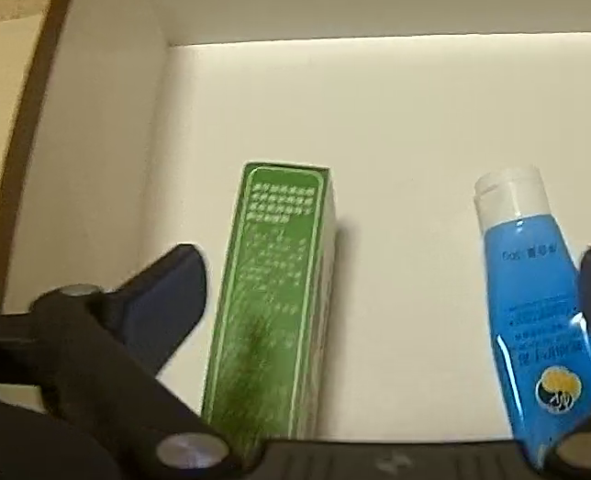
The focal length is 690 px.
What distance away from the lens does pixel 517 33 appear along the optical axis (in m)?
0.317

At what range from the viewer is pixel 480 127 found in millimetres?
302

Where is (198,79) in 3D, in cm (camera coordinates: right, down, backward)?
(-4.8, -7.7, -32.6)

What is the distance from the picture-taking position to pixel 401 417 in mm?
258

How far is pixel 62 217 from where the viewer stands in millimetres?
211

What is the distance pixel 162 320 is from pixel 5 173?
3.31 inches

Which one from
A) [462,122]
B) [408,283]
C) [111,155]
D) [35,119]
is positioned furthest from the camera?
[462,122]

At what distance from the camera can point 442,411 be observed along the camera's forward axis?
0.844 feet

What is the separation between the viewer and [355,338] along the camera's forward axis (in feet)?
0.894

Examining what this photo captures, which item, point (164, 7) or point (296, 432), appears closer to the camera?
point (296, 432)

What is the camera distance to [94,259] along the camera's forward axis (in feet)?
0.776

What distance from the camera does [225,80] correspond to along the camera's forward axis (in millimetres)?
325

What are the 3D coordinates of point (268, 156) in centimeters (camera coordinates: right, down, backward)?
(-1.2, -3.7, -30.7)

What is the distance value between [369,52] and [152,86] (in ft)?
0.346

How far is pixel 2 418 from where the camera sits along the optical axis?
6.9 centimetres

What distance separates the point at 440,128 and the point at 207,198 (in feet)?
0.359

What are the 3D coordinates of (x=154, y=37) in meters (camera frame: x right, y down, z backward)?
(-0.068, -0.092, -0.309)

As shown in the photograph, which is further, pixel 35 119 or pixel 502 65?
pixel 502 65

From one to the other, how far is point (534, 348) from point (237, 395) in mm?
114

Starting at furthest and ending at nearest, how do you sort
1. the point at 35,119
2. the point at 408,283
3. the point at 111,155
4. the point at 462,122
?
the point at 462,122, the point at 408,283, the point at 111,155, the point at 35,119

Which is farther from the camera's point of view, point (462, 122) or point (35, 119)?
point (462, 122)

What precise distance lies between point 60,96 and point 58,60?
1.2 centimetres

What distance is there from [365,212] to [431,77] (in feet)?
0.251
